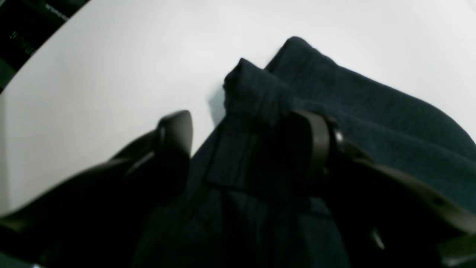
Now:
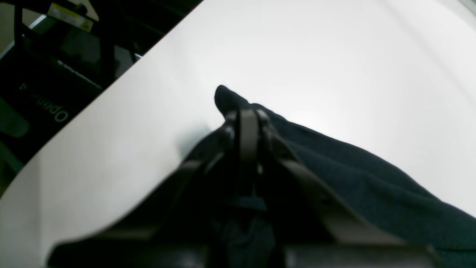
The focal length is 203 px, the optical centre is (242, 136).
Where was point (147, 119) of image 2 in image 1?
[145, 55]
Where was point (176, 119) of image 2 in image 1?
[184, 58]
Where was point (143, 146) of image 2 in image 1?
[141, 90]
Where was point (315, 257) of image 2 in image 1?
on the gripper
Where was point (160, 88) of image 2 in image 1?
[162, 15]
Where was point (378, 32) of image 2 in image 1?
out of view
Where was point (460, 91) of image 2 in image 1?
out of view
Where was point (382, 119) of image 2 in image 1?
[447, 76]
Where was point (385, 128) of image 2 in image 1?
[450, 87]
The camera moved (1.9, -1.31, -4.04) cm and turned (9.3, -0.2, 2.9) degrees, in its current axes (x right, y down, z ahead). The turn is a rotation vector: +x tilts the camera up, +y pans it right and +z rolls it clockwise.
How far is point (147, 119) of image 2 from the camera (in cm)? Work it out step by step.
Same point in image 1: (145, 55)
Lens distortion: small
Corrected for the turn = (145, 55) rotated by (-9.3, 0.2, -2.9) degrees = (147, 96)
Shift in y = 96 - 119 = -23 px
Pixels from centre = 96 - 136 = -40 px
Depth = (focal length * move down - pixels from centre * move ahead) / shift = (203 * (-1.31) - (-40) * (-4.04)) / (-23) = (-265.93 - 161.6) / (-23) = -427.53 / (-23) = 18.6 cm
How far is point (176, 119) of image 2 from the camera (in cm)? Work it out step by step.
Same point in image 1: (184, 58)
Lens distortion: small
Corrected for the turn = (184, 58) rotated by (-9.3, 0.2, -2.9) degrees = (185, 97)
Shift in y = 97 - 119 = -22 px
Pixels from centre = 97 - 136 = -39 px
Depth = (focal length * move down - pixels from centre * move ahead) / shift = (203 * (-1.31) - (-39) * (-4.04)) / (-22) = (-265.93 - 157.56) / (-22) = -423.49 / (-22) = 19.2 cm
